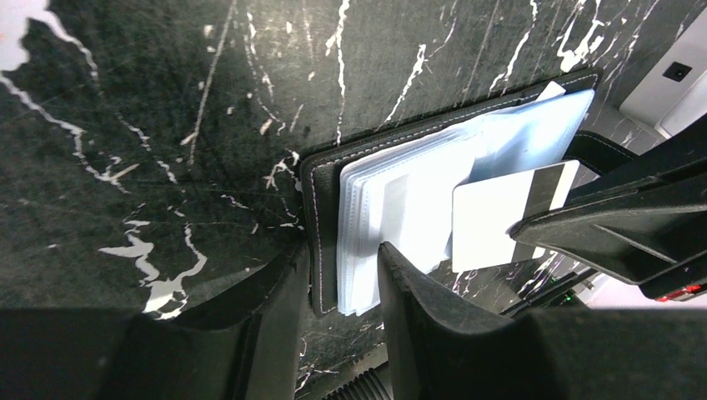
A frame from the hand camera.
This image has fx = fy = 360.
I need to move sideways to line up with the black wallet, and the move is 6 mm to the left.
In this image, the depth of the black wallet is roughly 120 mm.
